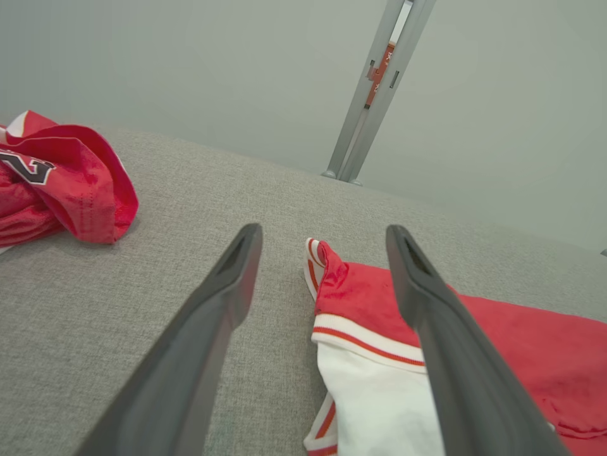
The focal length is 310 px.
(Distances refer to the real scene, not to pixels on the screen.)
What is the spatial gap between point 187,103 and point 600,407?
76.6cm

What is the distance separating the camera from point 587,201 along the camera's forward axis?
2.744ft

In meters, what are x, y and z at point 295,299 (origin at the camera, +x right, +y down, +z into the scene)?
(-0.006, 0.053, 0.231)

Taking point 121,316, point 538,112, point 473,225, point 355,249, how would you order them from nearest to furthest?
point 121,316, point 355,249, point 473,225, point 538,112

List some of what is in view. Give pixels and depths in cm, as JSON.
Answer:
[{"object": "metal post", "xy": [387, 100], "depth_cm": 66.4}, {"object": "white panel", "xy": [378, 405], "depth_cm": 15.8}]

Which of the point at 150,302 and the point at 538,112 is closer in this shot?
the point at 150,302

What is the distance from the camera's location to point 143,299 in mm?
199

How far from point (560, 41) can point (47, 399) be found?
0.934 metres

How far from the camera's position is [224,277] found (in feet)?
0.275

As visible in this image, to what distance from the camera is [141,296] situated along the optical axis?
20.1 cm

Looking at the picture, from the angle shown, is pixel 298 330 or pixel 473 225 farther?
pixel 473 225

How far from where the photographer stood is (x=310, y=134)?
715 millimetres

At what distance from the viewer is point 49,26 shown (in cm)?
56.1

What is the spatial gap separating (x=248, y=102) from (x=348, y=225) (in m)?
0.460

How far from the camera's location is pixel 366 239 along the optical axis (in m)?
0.321

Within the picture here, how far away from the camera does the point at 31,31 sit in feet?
1.851

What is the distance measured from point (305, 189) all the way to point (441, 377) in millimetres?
324

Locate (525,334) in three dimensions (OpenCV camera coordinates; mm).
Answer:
(186, 90, 250)
